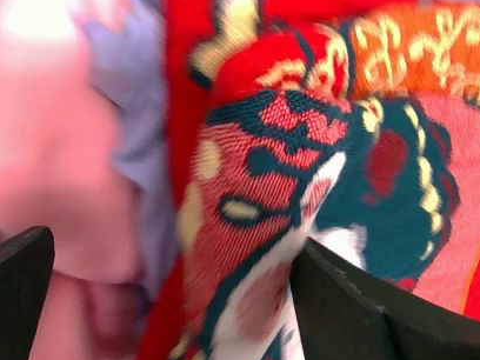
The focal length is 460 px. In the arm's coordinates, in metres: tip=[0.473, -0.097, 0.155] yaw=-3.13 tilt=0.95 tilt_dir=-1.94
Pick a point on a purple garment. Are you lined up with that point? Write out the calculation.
Purple garment: at (128, 55)
Spot straight below the gripper: (168, 240)
Gap right in the picture ≈ -0.008 m
Gap up in the picture ≈ 0.062 m
Picture right, in the arm's axes = (cos(yaw), sin(yaw)) = (cos(-3.13), sin(-3.13)) = (-1.000, -0.012)
Picture up, in the arm's axes = (-sin(yaw), cos(yaw)) = (0.012, -1.000)
Move = gap right × picture right + gap up × picture up = -0.008 × (-1.000, -0.012) + 0.062 × (0.012, -1.000) = (0.009, -0.062) m
Target = tip + move = (0.473, -0.097) + (0.009, -0.062) = (0.482, -0.159) m
Length of the move = √(0.009² + (-0.062)²) = 0.063 m
Lined up (within 0.02 m)? 0.063 ≥ 0.02, so no
